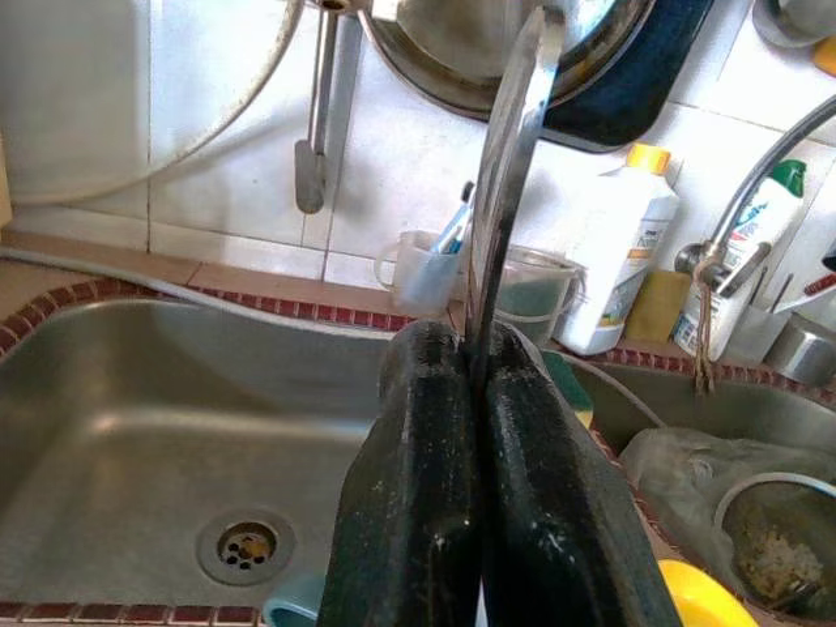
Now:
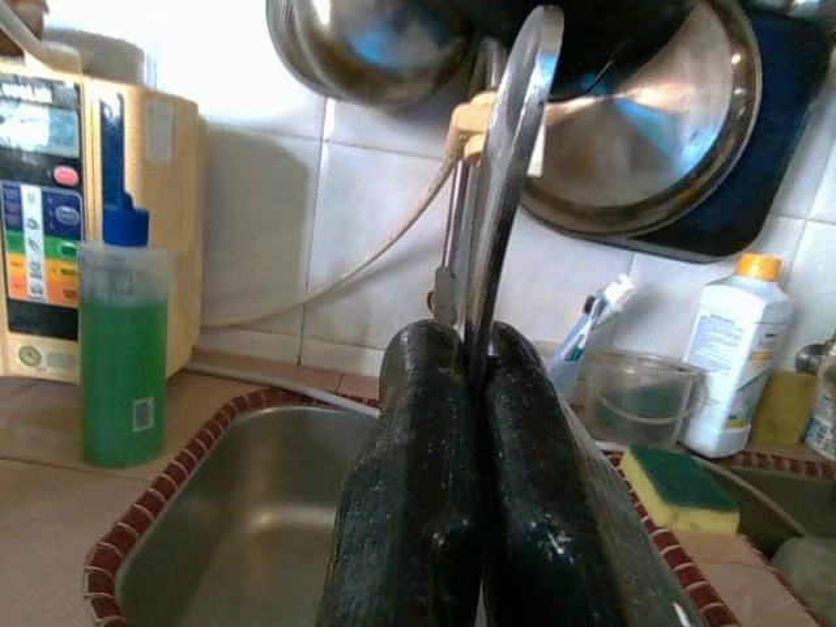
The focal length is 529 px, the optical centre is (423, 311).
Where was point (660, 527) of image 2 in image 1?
hidden
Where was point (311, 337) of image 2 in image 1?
[160, 221]
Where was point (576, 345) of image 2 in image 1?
[455, 237]
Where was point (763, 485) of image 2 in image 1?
[629, 380]
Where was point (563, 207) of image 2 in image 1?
[445, 75]
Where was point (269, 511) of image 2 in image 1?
[112, 414]
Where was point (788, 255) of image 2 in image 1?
[679, 148]
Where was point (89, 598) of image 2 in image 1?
out of view
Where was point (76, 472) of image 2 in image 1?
out of view
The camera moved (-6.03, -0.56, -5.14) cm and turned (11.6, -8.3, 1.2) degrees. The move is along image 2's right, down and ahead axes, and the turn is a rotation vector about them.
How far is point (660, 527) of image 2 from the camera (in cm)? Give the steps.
Match in image 1: hidden, so can't triangulate
Estimated depth ~ 45.1 cm
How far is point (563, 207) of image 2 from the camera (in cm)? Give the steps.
Match in image 1: (445, 75)
Lens distortion: small
Without the rotation = (445, 75) rotated by (-11.6, 8.3, -1.2) degrees = (515, 191)
Disparity in x = 515 - 563 = -48 px
Pixels from centre = 515 - 423 = 92 px
Depth = (focal length * move right - pixels from centre * move ahead) / disparity = (529 * (-6.03) - 92 * (-5.14)) / (-48) = (-3189.87 - (-472.88)) / (-48) = -2716.99 / (-48) = 56.6 cm
